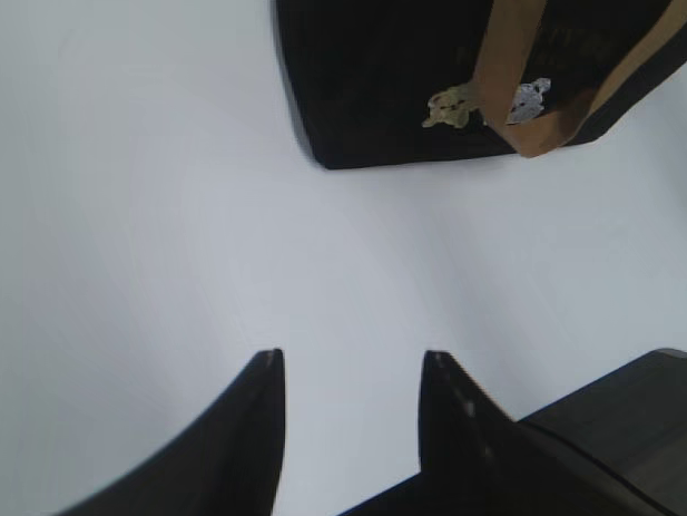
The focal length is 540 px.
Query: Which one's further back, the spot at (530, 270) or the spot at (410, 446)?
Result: spot at (530, 270)
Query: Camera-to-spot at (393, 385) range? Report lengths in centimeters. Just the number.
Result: 29.3
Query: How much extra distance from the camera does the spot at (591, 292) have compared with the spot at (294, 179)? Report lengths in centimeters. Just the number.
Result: 4.6
